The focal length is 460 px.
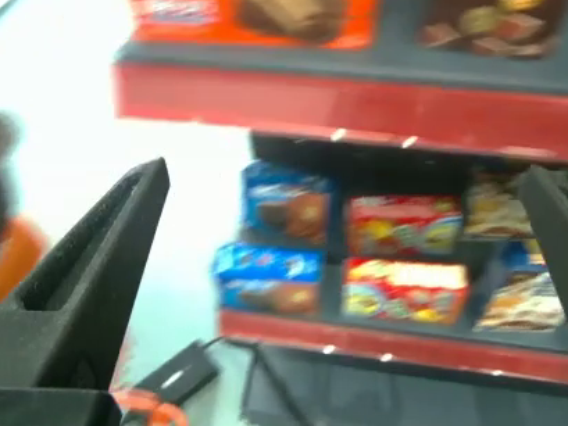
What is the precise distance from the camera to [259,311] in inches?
23.15

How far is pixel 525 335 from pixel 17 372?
1.940ft

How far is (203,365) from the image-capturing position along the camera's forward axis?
952 millimetres

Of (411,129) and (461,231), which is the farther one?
(461,231)

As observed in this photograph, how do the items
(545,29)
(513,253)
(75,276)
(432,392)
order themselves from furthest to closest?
(432,392) > (513,253) > (545,29) > (75,276)

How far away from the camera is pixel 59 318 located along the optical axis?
0.259 feet

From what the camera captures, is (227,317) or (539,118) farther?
(227,317)

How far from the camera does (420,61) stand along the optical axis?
281 millimetres

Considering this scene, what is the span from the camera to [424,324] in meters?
0.563

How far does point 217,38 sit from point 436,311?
406mm

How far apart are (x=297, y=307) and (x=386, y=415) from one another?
36.6 centimetres

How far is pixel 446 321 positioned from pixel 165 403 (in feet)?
1.999

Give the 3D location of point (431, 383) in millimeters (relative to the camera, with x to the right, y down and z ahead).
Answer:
(268, 310, 822)

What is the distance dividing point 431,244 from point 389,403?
0.359 meters

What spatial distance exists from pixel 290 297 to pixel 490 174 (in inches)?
11.41

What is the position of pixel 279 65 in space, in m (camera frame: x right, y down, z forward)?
(-0.002, -0.093, 0.288)

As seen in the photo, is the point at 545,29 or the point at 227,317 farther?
the point at 227,317

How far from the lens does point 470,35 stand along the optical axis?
0.909 feet

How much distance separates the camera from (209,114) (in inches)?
12.30

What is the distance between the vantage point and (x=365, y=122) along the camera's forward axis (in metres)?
0.292

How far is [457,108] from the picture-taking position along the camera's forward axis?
276 mm

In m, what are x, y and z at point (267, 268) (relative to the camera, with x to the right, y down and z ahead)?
(-0.018, 0.064, 0.536)

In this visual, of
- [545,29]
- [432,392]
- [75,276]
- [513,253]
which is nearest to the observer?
[75,276]
